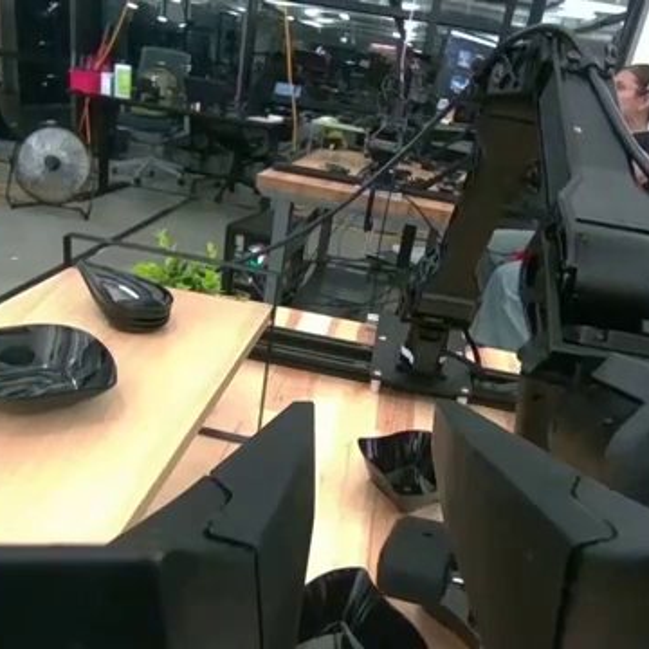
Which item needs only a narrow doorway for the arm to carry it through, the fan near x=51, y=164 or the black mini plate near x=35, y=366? the black mini plate
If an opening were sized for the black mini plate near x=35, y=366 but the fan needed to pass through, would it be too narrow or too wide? too narrow
